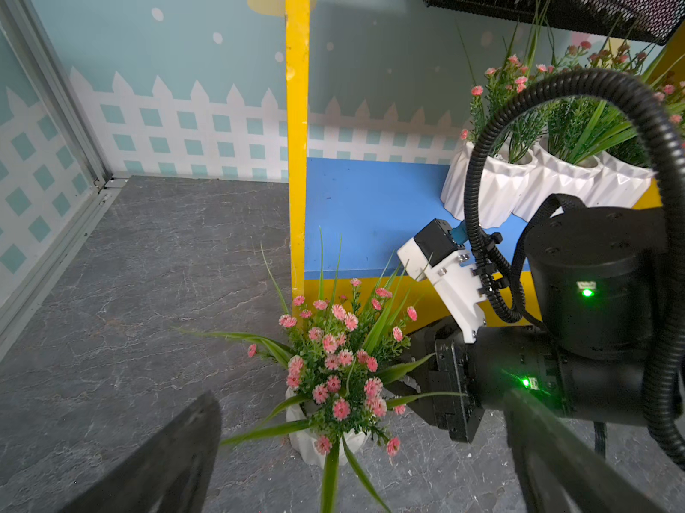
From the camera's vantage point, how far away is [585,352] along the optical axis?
0.477ft

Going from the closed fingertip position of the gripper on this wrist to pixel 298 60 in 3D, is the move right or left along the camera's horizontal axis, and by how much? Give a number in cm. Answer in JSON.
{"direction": "left", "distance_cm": 3.0}

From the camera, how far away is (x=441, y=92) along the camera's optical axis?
55.5 cm

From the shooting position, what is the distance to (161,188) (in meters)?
0.553

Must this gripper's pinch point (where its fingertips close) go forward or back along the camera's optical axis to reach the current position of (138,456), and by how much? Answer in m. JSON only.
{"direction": "back", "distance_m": 0.026}

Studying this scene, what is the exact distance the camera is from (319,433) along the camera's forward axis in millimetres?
202

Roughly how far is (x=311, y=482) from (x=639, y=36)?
66.4 cm

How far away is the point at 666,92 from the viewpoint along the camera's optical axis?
0.299m

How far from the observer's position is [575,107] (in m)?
0.290

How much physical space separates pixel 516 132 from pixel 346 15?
348 mm

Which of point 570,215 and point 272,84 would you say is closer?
point 570,215

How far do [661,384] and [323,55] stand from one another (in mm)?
564

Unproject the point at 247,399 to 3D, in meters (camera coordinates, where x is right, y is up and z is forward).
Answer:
(-0.104, -0.149, 0.330)

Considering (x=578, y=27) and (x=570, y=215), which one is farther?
(x=578, y=27)

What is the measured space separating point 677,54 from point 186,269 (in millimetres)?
728

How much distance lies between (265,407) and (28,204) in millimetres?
464

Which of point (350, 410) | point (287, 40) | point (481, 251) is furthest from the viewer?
point (481, 251)

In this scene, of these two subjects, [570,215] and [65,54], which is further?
[65,54]

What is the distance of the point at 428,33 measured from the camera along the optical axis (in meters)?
0.488

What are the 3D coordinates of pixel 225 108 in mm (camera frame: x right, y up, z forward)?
(-215, 257, 540)

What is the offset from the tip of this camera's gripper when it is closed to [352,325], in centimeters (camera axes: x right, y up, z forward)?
(0.1, 0.8, 8.4)

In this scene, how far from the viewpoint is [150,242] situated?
1.531ft

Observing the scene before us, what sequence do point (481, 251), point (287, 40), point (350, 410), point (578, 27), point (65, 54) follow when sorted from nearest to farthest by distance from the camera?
point (287, 40) < point (350, 410) < point (481, 251) < point (578, 27) < point (65, 54)

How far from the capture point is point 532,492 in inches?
3.12

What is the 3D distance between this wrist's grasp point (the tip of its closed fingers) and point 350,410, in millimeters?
97

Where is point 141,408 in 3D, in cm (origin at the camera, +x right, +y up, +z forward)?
(-20.8, -14.8, 31.7)

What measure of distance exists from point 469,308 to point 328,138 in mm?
482
